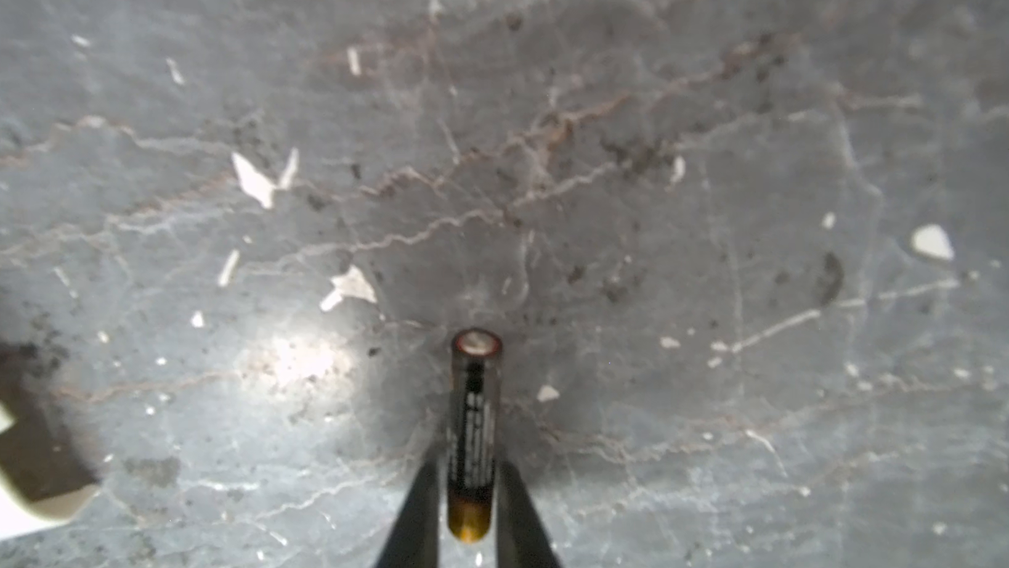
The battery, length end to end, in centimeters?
4.5
